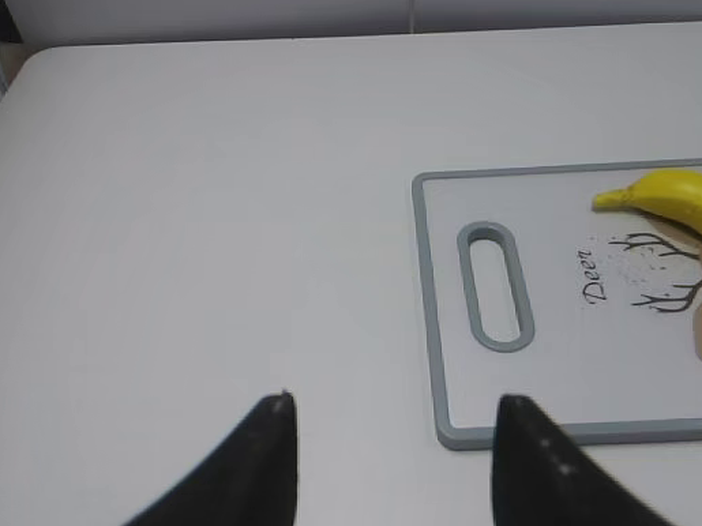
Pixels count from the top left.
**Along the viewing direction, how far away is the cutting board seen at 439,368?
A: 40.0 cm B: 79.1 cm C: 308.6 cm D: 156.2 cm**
A

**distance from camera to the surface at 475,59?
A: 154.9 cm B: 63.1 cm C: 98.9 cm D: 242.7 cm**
B

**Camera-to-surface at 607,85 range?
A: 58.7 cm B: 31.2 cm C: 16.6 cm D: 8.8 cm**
A

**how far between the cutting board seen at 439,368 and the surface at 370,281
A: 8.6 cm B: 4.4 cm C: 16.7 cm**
A

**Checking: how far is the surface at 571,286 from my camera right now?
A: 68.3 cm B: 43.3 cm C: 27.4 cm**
B

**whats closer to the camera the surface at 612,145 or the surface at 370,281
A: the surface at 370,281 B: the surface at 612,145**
A

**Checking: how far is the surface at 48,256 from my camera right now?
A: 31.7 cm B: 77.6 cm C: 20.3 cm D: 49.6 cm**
D

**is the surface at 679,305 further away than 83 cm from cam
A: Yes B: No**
B

